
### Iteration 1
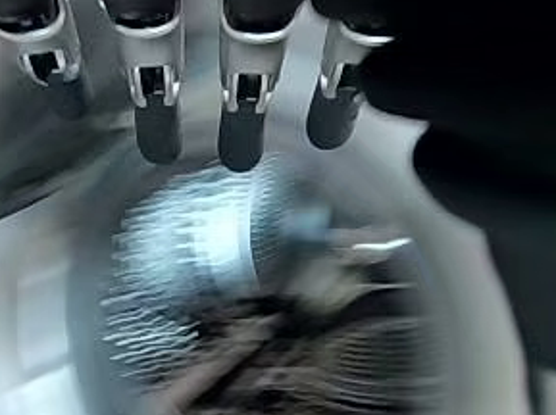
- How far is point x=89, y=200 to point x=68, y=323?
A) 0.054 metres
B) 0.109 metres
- B)
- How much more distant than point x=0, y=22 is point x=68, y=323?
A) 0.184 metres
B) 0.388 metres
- B)

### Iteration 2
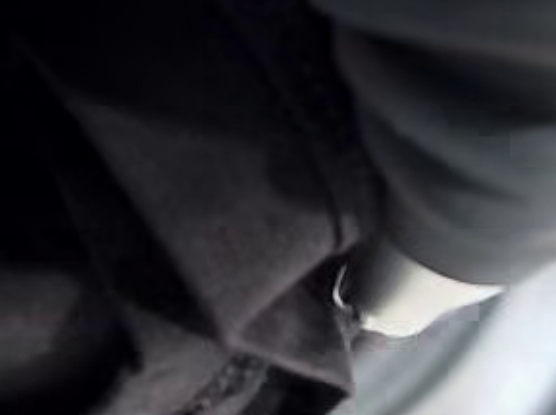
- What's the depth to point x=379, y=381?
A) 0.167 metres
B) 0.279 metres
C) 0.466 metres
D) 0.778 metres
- B)
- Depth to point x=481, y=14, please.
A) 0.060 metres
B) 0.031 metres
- A)
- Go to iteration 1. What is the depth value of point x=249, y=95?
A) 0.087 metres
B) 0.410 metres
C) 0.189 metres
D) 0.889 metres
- C)
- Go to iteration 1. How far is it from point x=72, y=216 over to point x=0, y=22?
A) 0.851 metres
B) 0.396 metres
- B)

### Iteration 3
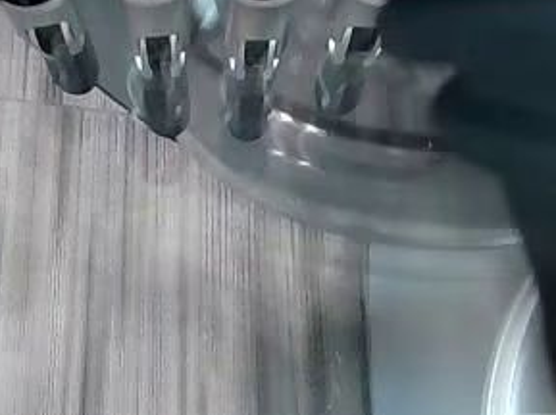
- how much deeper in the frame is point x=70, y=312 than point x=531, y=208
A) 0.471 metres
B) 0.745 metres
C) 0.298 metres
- A)

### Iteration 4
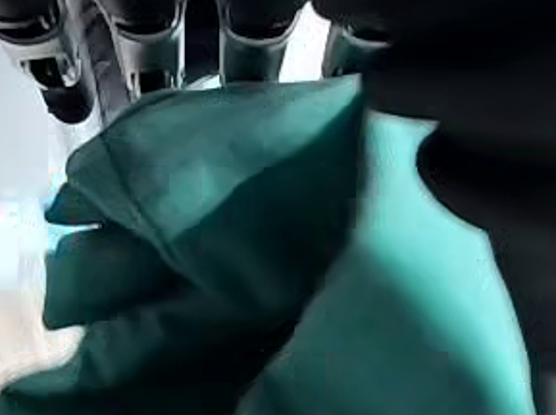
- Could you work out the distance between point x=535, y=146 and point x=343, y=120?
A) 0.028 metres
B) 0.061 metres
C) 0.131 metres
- B)
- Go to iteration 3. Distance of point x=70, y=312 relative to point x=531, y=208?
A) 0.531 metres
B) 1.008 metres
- A)
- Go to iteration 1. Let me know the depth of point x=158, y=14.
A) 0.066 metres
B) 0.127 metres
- B)

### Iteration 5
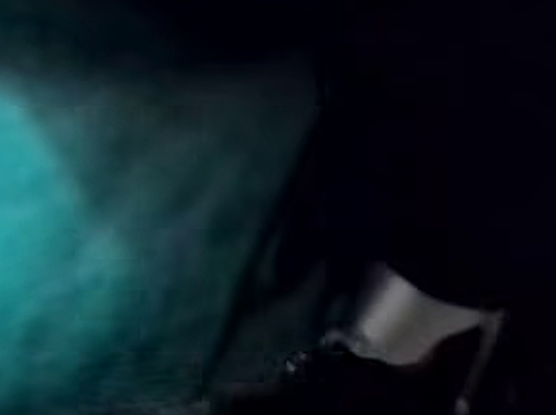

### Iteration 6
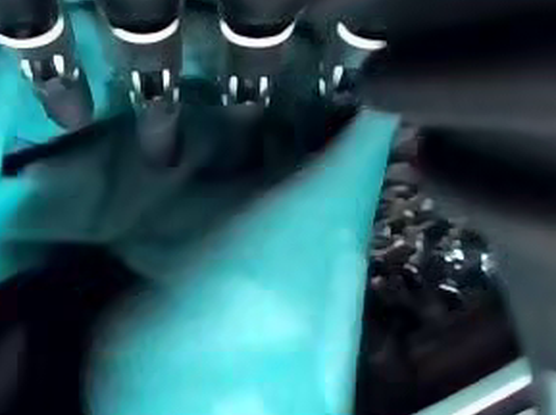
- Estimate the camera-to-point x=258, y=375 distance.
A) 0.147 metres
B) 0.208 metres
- A)
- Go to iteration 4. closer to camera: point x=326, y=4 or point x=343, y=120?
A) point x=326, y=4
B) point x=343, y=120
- A)
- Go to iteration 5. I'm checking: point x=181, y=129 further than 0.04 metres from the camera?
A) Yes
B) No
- A)
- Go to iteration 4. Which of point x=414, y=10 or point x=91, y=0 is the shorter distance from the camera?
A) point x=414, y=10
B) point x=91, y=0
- A)
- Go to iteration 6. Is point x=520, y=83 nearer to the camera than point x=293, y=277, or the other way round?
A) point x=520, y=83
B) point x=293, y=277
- A)
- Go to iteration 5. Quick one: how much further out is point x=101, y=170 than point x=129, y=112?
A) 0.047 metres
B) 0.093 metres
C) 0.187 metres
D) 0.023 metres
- D)
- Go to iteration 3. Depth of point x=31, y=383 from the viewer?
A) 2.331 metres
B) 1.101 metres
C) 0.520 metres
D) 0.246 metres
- C)
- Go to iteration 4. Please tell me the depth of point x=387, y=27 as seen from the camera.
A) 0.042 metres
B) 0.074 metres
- B)
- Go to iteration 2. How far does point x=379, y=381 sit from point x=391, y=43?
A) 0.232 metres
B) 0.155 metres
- A)
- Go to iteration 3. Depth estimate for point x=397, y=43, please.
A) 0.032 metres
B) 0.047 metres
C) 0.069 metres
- C)
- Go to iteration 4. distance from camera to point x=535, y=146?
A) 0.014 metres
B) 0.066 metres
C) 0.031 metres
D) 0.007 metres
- B)
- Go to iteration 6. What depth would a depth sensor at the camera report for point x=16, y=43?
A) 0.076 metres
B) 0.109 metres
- B)
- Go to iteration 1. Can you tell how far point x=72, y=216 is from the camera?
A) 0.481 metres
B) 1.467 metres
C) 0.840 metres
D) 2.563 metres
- A)
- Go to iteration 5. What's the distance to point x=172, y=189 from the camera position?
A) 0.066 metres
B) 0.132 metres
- A)
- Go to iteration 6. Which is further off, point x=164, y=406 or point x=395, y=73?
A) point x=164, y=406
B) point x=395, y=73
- A)
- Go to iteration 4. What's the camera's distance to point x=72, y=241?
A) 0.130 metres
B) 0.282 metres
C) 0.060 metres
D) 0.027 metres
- A)
